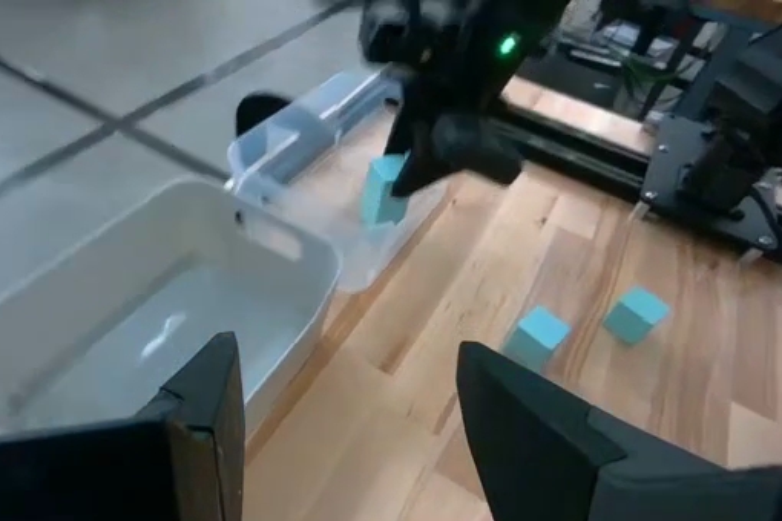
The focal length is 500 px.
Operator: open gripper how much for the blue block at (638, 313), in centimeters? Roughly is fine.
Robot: 4cm
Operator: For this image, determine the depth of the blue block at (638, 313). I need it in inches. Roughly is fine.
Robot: 15in
